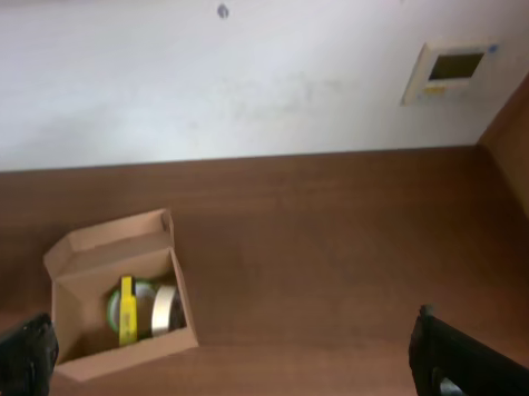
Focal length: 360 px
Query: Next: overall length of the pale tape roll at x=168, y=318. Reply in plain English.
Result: 0.06 meters.
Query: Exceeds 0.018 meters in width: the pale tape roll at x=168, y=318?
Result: yes
